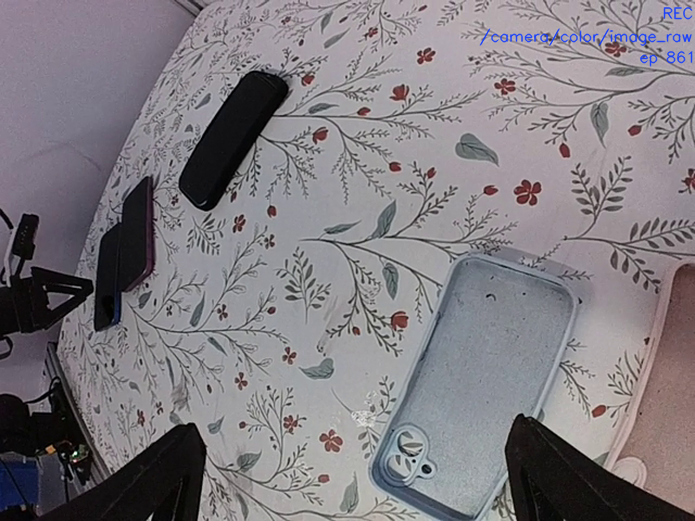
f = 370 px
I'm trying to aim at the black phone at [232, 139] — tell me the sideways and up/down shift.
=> Left: 4.4 in, up: 1.9 in
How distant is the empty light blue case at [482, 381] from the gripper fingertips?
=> 4.8 in
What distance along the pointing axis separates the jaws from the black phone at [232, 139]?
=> 11.4 in
